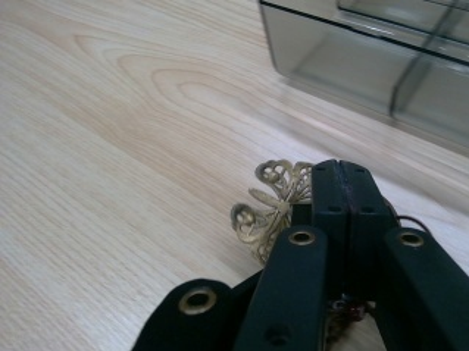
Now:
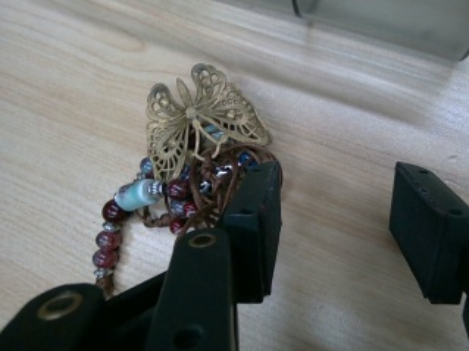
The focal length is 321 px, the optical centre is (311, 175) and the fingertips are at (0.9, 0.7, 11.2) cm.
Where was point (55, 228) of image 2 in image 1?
out of view
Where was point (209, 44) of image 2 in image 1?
[420, 179]
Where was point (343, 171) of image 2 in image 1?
out of view
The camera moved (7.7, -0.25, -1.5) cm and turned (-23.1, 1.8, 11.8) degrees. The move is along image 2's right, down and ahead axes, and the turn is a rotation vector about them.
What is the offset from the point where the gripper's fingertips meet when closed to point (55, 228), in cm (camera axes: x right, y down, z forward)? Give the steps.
Same point in image 1: out of view, so can't triangulate
Estimated depth ≈ 13.0 cm
Right of the camera = (x − centre x) × depth ÷ focal length = (55 − 311) × 13.0 ÷ 321 = -10.4 cm
Down from the camera = (y − centre y) × depth ÷ focal length = (228 − 175) × 13.0 ÷ 321 = 2.1 cm
Offset = (right, down, depth) − fingertips = (-10.4, 2.1, 13.0) − (0.9, 0.7, 11.2) = (-11.3, 1.4, 1.8) cm
Would the fingertips close on that exact spot? no
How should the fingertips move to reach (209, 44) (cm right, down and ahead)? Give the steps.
Same point in image 1: (420, 179)
Lens distortion: small
With the camera's turn undone = (420, 179) rotated by (23.1, -1.8, -11.8) degrees = (403, 20)
Disparity in x = 403 − 209 = 194 px
Pixels from centre = 403 − 311 = 92 px
Depth = (focal length × move right − pixels from centre × move ahead) ÷ disparity = (321 × 7.7 − 92 × (-1.5)) ÷ 194 = (2471.7 − (-138)) ÷ 194 = 2609.7 ÷ 194 = 13.5 cm
Right of the camera = (x − centre x) × depth ÷ focal length = (209 − 311) × 13.5 ÷ 321 = -4.3 cm
Down from the camera = (y − centre y) × depth ÷ focal length = (44 − 175) × 13.5 ÷ 321 = -5.5 cm
Offset = (right, down, depth) − fingertips = (-4.3, -5.5, 13.5) − (0.9, 0.7, 11.2) = (-5.2, -6.2, 2.3) cm
Would the fingertips close on that exact spot? no
